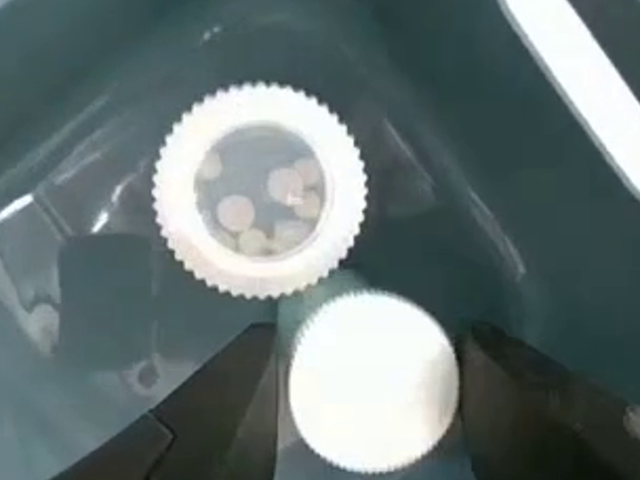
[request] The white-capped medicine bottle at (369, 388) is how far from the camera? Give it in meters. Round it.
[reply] about 0.09 m
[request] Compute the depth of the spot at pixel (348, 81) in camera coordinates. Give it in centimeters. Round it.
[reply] about 16 cm
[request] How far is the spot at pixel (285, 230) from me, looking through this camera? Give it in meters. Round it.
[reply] about 0.10 m
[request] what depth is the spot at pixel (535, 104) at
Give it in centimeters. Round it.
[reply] about 12 cm
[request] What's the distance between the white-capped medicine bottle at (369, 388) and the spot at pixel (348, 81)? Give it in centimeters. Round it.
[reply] about 9 cm
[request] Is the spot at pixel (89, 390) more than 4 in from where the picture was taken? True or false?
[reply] true
